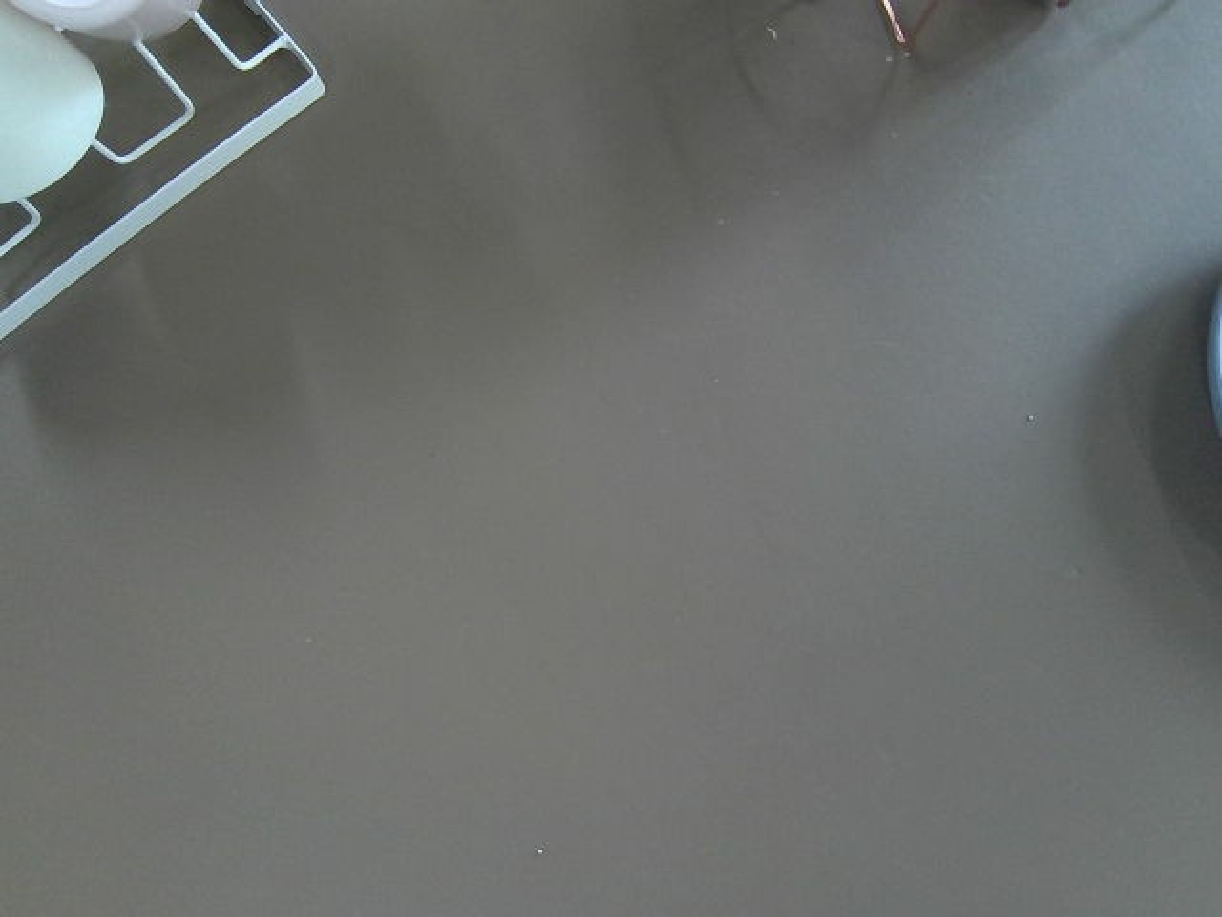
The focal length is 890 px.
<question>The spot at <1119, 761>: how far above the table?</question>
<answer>about 0.0 inches</answer>
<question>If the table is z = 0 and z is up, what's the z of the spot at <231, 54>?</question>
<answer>about 0.6 inches</answer>
